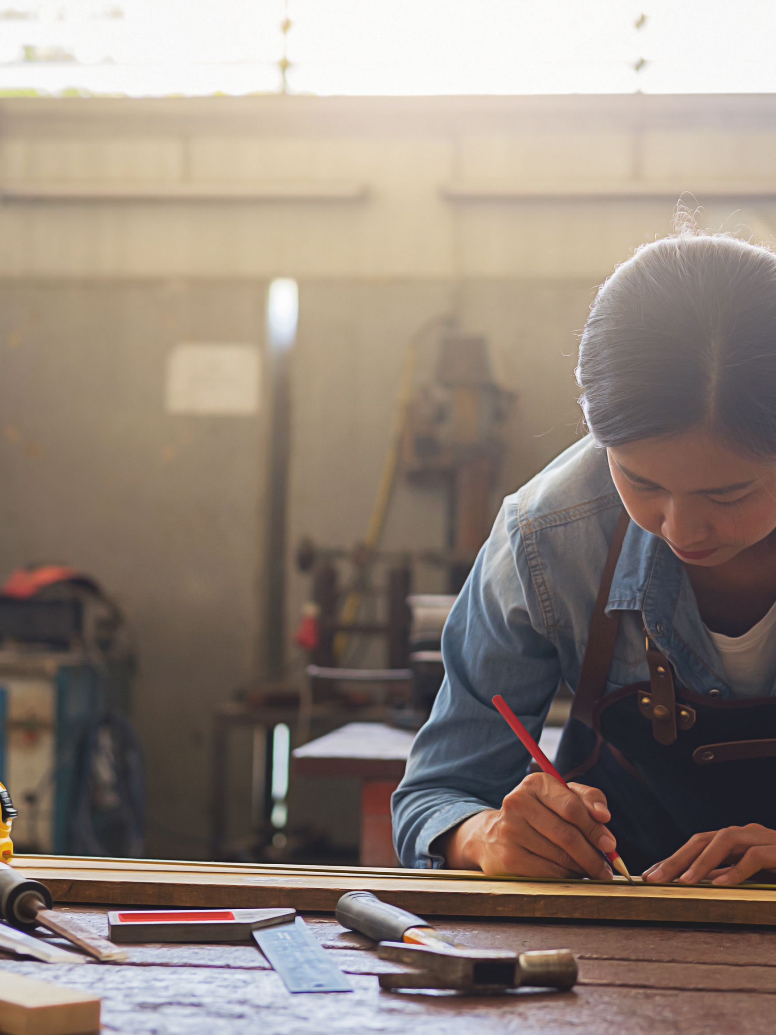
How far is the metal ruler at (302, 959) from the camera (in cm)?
89.8
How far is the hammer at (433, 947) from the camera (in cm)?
84.7
